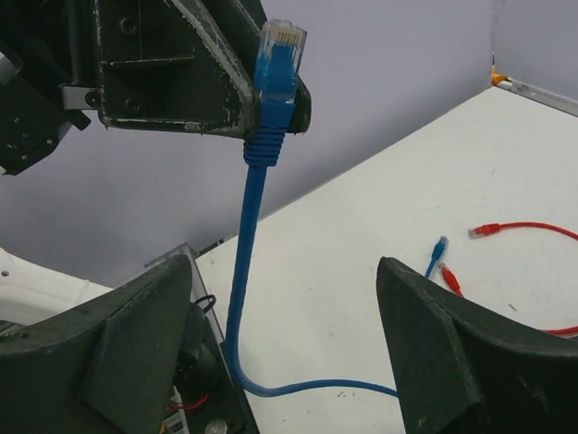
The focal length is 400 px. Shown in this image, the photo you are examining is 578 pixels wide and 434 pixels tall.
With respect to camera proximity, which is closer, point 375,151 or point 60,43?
point 60,43

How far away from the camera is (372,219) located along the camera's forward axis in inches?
26.69

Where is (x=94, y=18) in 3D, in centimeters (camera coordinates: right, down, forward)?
(-7.4, -7.6, 15.2)

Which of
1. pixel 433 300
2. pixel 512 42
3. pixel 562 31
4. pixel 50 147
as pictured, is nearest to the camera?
pixel 433 300

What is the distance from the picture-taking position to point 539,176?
0.627 metres

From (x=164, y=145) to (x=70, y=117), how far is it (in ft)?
1.369

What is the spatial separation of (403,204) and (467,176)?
0.118m

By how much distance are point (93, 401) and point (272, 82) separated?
91mm

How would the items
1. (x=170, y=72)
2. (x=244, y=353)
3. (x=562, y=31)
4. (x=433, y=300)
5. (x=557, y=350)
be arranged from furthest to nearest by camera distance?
(x=562, y=31)
(x=244, y=353)
(x=170, y=72)
(x=433, y=300)
(x=557, y=350)

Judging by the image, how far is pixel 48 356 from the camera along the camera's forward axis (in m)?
0.061

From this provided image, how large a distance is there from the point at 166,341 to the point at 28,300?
0.368 metres

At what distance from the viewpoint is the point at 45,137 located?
25.9cm

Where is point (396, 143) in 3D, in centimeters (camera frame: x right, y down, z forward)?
(21.5, -14.6, 80.3)

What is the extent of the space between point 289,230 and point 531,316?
392 millimetres

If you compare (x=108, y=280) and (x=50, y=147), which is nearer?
(x=50, y=147)

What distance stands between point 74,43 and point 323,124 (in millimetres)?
629

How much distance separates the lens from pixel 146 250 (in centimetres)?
75.7

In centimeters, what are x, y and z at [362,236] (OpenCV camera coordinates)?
(12.0, 3.2, 65.8)

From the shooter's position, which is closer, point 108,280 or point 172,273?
point 172,273

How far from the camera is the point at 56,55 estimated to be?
0.237 m

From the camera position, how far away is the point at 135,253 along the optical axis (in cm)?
75.0

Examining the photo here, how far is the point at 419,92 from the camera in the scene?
2.684 feet

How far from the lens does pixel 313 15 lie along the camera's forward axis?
2.117 ft
